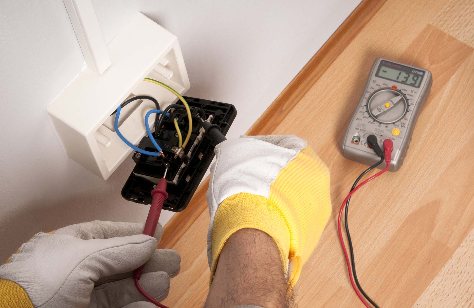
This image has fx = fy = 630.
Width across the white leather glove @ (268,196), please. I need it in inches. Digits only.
4.8
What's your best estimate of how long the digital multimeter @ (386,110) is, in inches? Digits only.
5.2
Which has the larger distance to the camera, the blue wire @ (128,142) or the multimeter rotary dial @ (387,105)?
multimeter rotary dial
